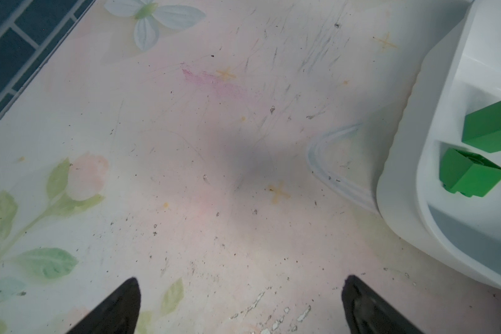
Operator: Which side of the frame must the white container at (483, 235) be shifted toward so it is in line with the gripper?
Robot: left
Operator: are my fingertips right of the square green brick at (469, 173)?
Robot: no
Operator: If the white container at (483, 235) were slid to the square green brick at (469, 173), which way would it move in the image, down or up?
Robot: up
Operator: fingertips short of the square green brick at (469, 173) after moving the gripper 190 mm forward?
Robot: no
